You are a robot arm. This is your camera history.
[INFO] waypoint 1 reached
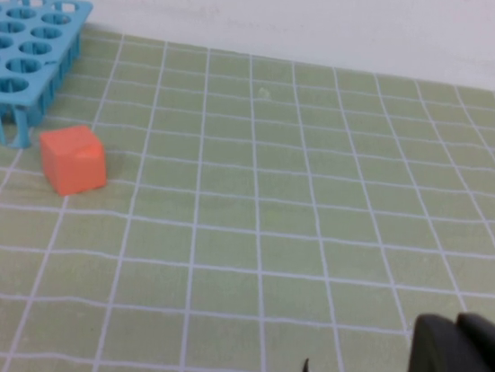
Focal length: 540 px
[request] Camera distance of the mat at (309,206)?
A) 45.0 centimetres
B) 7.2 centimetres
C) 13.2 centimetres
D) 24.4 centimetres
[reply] A) 45.0 centimetres
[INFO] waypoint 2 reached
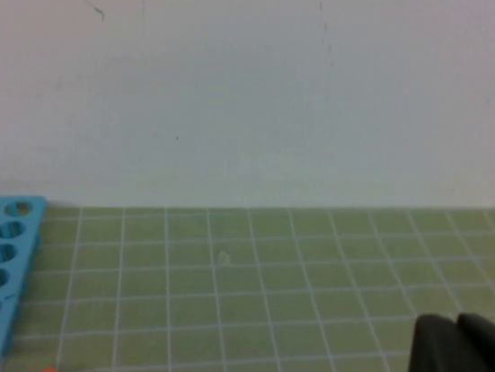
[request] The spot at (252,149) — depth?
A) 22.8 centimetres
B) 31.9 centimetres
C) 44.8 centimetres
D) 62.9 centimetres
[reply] D) 62.9 centimetres
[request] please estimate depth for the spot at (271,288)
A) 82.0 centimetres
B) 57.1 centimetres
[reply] B) 57.1 centimetres
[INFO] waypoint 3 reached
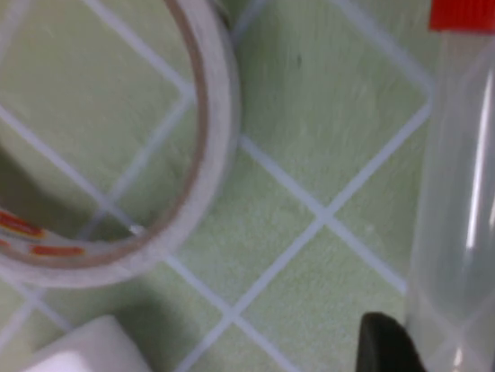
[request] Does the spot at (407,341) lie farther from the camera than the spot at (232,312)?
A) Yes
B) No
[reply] B) No
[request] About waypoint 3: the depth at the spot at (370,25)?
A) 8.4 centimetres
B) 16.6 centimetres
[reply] B) 16.6 centimetres
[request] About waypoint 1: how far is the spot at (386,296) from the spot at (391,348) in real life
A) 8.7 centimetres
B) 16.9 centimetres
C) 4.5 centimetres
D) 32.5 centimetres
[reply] C) 4.5 centimetres
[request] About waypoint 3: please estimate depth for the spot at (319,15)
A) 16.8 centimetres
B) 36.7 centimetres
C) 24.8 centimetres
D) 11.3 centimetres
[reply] A) 16.8 centimetres
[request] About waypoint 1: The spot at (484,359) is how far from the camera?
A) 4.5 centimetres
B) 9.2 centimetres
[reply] B) 9.2 centimetres
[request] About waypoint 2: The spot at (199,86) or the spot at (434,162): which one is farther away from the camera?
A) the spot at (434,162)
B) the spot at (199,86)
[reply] A) the spot at (434,162)
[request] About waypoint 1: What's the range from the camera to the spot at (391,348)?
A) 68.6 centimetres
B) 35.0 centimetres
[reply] B) 35.0 centimetres
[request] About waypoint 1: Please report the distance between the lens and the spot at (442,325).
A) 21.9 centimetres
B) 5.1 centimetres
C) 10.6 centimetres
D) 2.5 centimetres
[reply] C) 10.6 centimetres
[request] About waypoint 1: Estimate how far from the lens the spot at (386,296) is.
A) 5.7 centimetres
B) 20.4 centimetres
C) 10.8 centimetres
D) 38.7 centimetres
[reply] D) 38.7 centimetres
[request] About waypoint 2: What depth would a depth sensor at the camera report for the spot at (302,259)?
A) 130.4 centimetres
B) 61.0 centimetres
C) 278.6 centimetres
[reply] B) 61.0 centimetres
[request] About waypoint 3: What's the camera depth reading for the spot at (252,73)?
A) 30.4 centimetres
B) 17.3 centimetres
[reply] B) 17.3 centimetres
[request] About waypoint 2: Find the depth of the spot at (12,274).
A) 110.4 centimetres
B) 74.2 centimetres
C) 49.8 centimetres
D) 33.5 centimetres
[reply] C) 49.8 centimetres
